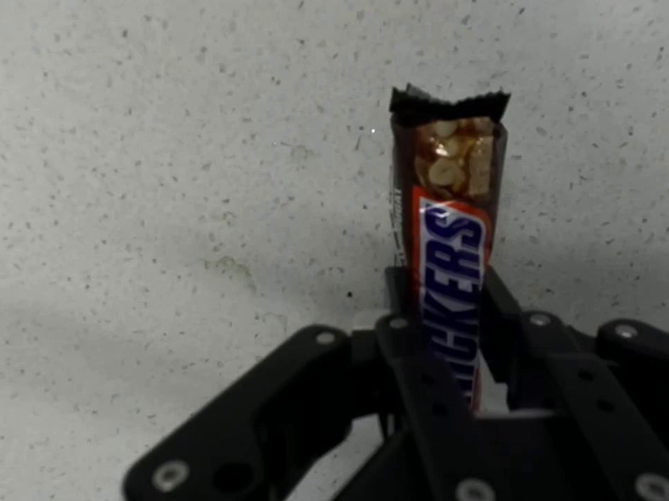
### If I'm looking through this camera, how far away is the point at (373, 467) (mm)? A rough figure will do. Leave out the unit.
86

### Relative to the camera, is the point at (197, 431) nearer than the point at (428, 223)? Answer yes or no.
Yes.

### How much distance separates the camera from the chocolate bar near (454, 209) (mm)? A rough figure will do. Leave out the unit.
147

